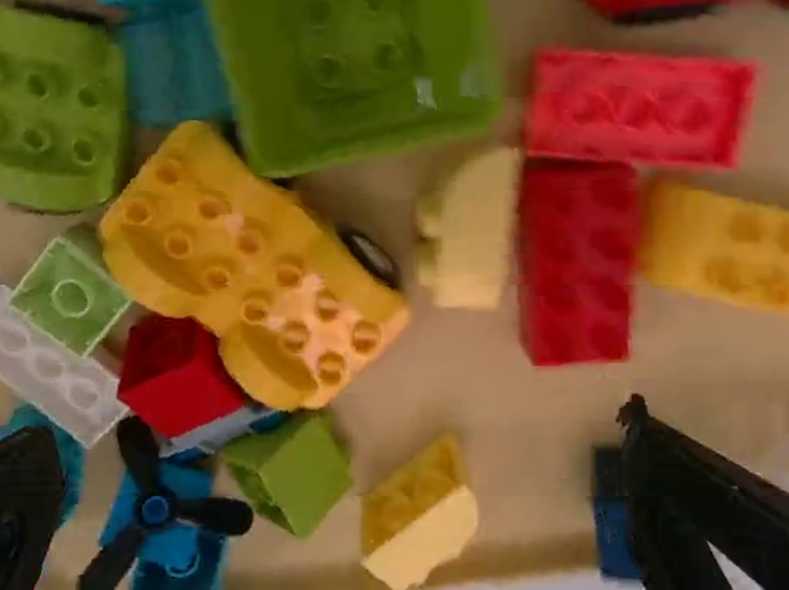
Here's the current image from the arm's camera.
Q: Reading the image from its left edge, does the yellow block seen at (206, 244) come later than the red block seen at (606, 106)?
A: no
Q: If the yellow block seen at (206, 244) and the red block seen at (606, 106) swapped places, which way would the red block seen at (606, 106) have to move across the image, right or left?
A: left
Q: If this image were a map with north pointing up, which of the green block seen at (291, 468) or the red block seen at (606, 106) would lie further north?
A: the red block
